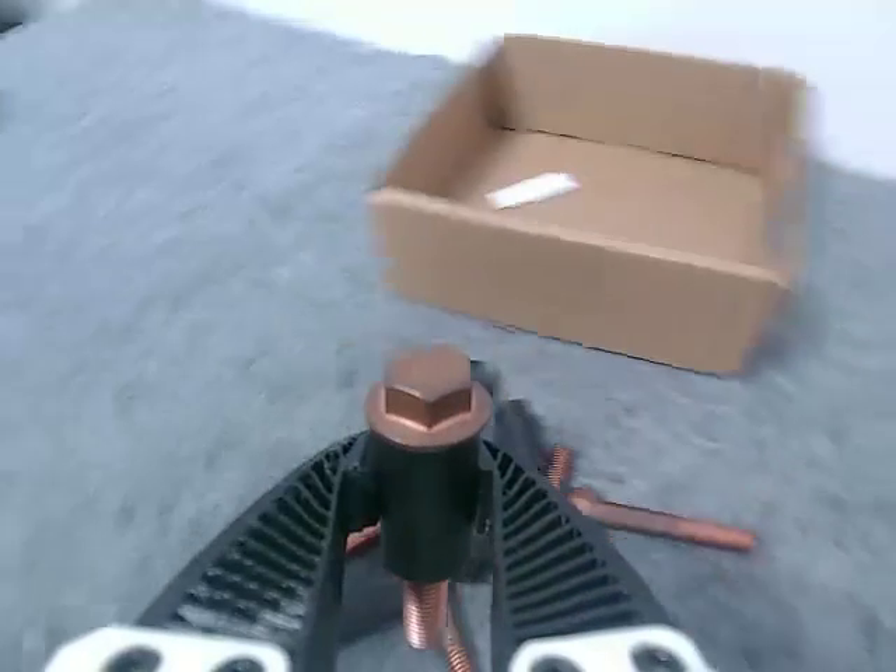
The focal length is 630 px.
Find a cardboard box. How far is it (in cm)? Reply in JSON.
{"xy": [667, 259], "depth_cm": 26.2}
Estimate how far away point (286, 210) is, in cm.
40.0
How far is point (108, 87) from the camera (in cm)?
50.7
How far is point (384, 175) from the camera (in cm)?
31.5
